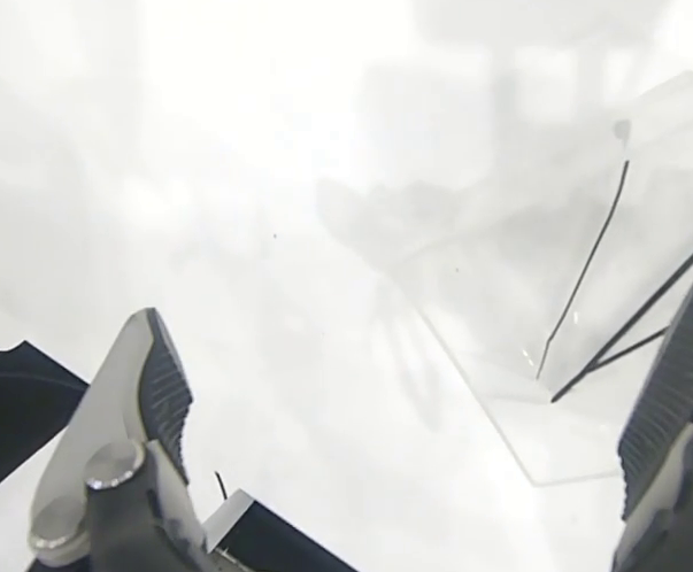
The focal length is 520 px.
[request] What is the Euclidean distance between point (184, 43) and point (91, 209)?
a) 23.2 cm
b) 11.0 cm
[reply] b
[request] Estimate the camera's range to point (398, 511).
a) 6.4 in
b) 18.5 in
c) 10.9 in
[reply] c
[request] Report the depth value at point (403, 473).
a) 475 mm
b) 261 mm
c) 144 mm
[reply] b
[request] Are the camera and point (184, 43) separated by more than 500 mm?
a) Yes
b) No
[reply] b
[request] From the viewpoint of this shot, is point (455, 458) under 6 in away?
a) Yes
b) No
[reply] b
